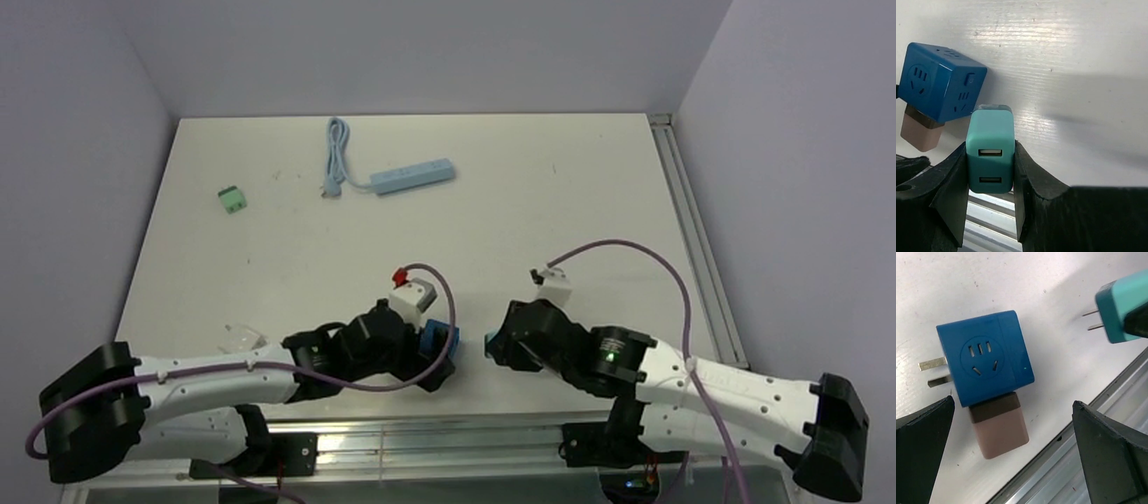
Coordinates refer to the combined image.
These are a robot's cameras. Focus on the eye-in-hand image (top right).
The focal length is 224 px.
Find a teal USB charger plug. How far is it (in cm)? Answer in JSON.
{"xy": [990, 147], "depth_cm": 11.5}
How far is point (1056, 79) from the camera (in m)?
0.210
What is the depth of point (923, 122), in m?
0.232
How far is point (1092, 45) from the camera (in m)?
0.191
